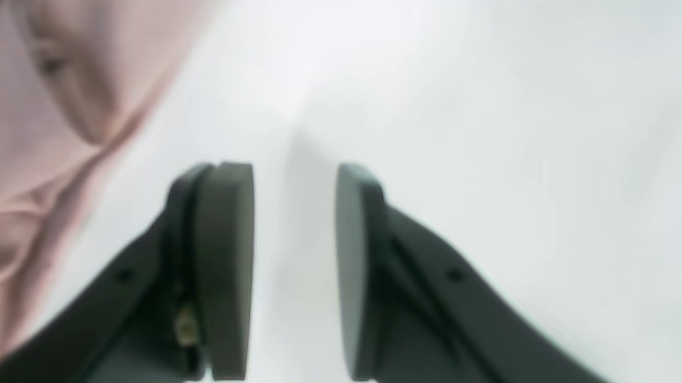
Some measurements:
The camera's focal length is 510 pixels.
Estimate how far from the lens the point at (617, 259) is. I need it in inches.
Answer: That's 5.4 in.
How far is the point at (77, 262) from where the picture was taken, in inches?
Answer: Maybe 6.8 in.
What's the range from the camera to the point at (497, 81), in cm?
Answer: It's 15.0 cm away.
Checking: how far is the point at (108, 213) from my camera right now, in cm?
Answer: Roughly 17.3 cm from the viewpoint.
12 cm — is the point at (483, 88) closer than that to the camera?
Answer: no
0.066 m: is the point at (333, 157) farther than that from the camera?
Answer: yes
